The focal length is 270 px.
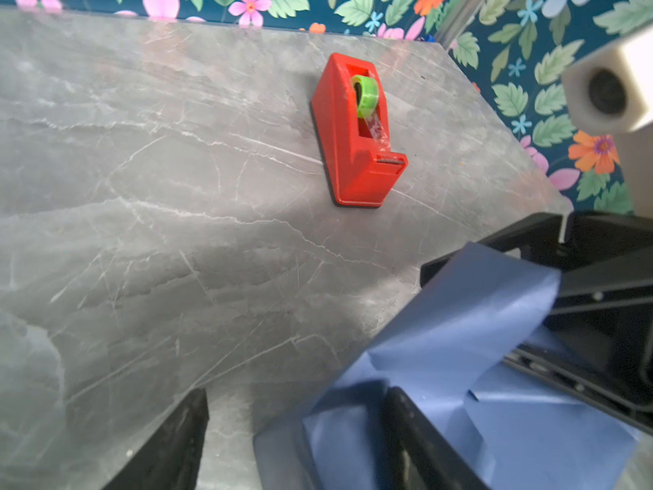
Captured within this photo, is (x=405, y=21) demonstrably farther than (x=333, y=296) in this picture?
Yes

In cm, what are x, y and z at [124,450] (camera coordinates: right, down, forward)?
(-12.4, 11.8, 15.3)

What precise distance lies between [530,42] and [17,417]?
85.0cm

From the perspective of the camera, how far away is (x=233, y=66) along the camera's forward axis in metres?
0.34

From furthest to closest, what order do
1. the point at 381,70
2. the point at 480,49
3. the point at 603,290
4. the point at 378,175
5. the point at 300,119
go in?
1. the point at 480,49
2. the point at 381,70
3. the point at 300,119
4. the point at 378,175
5. the point at 603,290

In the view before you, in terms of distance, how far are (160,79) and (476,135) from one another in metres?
0.50

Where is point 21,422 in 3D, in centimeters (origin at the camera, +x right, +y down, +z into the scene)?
(-17.6, 9.6, 13.7)

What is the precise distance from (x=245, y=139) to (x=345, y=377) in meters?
0.27

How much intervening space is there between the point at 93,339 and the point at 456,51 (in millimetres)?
827

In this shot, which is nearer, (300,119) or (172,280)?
(172,280)

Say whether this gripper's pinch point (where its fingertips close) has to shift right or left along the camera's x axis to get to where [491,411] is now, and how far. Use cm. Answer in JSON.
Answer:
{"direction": "right", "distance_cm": 7.5}

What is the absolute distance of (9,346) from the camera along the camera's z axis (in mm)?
147

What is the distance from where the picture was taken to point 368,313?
0.877 feet

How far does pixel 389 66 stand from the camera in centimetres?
50.1

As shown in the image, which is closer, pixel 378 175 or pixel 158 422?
pixel 158 422

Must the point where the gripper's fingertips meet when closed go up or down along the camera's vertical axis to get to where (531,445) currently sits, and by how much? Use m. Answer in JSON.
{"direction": "down", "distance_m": 0.018}

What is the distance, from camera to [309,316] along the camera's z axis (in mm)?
240

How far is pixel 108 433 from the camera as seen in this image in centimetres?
15.2

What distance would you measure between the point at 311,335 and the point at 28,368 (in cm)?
19.0

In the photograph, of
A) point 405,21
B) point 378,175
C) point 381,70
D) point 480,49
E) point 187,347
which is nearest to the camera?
point 187,347

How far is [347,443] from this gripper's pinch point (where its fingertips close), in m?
0.02

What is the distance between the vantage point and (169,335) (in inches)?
7.38

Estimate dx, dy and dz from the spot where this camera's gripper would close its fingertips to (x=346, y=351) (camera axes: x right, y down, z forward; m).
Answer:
(0.027, 0.035, 0.148)

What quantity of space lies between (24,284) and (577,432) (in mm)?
308

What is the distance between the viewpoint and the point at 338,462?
83 mm

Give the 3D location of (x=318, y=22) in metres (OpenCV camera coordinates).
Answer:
(-0.017, -0.360, 0.478)

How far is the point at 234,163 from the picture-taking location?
27.5 cm
